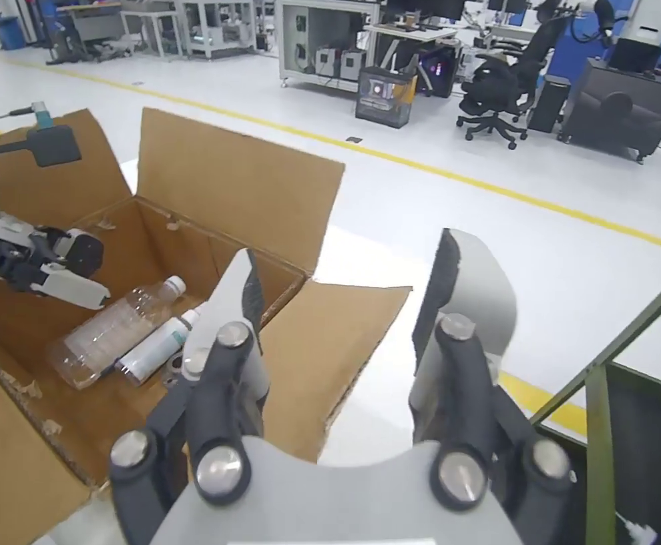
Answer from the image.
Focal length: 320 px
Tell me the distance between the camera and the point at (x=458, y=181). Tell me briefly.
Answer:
I'd estimate 2.13 metres.
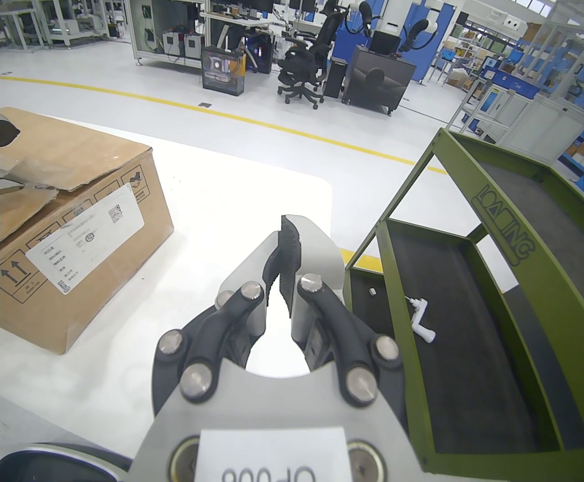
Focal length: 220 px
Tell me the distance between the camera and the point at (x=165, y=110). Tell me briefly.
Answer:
I'd estimate 2.06 metres.
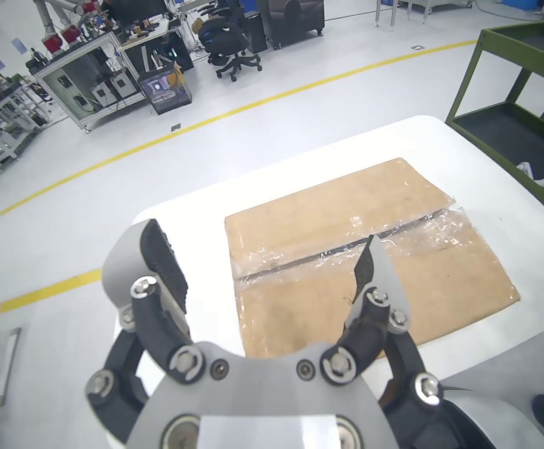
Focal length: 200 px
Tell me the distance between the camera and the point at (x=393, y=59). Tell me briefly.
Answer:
I'd estimate 2.07 metres.
